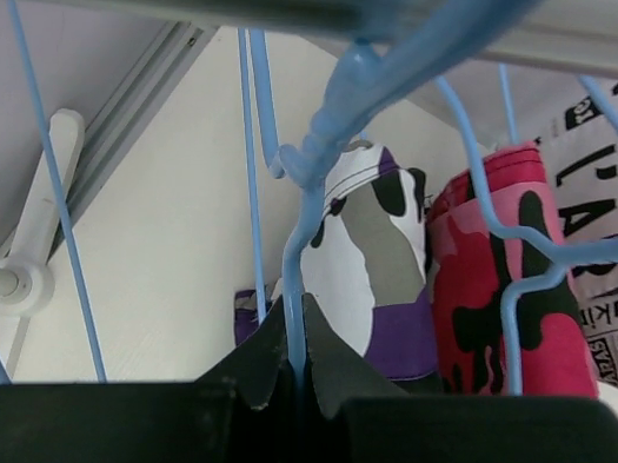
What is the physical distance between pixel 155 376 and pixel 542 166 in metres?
0.38

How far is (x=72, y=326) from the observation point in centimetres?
44.7

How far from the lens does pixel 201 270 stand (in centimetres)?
47.7

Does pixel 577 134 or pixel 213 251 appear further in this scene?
pixel 213 251

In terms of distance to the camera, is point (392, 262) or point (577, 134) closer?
point (392, 262)

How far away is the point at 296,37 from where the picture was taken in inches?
21.74

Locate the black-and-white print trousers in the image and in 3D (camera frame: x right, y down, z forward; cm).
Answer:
(365,245), at (3.1, 0.8, 25.3)

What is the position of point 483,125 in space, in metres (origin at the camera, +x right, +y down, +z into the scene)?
(0.203, -0.123, 0.544)

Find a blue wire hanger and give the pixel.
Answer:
(300, 239)

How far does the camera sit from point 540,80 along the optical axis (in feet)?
1.45

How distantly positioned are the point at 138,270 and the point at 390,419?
473 millimetres

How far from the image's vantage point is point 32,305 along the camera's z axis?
427 millimetres

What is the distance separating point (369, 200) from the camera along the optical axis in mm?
254

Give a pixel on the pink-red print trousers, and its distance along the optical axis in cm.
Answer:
(489,280), 27.8 cm

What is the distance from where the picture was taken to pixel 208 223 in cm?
48.9

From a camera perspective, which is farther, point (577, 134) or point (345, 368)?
point (577, 134)

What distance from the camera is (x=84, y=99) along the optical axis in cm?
49.6

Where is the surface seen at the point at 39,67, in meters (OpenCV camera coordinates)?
(-0.243, -0.147, 0.407)

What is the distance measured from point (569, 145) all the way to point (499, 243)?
14.5 cm

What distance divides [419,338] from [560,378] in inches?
3.11
